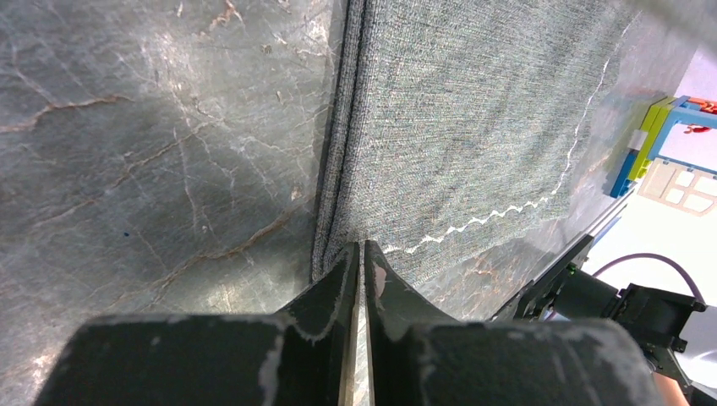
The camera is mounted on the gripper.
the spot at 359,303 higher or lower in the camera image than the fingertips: lower
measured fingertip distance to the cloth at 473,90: 3.4 in
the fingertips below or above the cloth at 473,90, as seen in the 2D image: below
